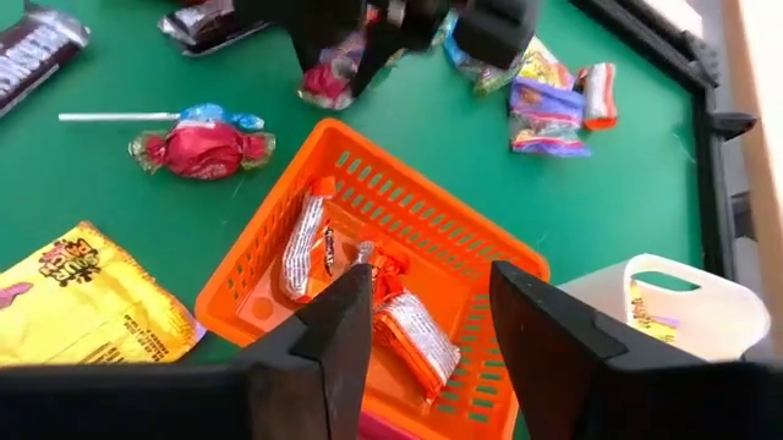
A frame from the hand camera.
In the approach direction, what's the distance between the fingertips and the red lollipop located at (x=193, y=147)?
~10.2 centimeters

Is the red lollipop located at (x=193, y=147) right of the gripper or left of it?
left

